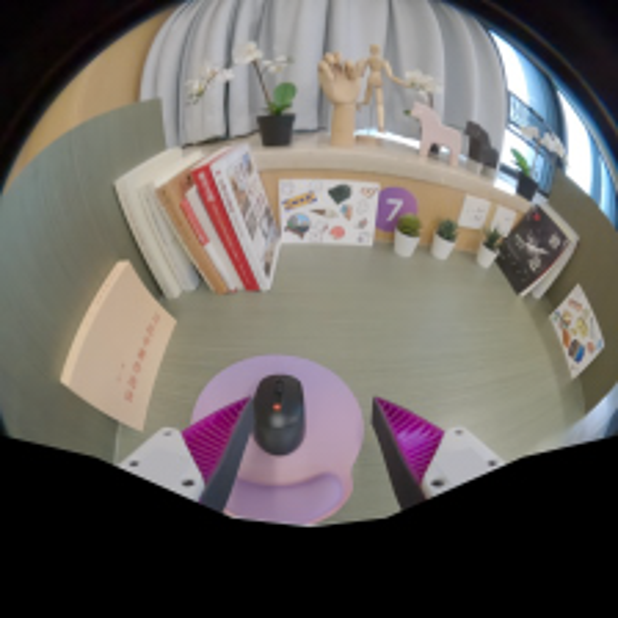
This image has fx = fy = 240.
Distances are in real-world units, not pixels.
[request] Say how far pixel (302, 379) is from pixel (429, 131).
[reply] ~24.1 inches
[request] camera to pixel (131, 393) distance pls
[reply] ~10.3 inches
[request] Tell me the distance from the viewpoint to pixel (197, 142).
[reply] ~23.3 inches
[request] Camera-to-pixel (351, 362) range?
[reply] ~13.8 inches
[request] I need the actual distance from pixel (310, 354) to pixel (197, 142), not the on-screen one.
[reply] ~30.0 inches
